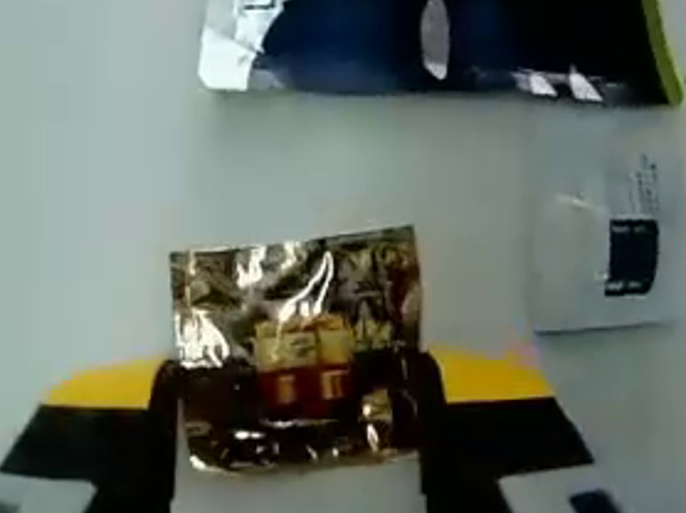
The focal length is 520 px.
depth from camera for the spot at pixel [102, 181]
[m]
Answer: ~0.129 metres.
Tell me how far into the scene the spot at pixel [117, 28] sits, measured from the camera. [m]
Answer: ~0.130 metres.
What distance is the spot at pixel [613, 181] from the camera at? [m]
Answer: ~0.143 metres.
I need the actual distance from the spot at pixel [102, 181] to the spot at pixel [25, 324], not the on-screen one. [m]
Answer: ~0.047 metres.
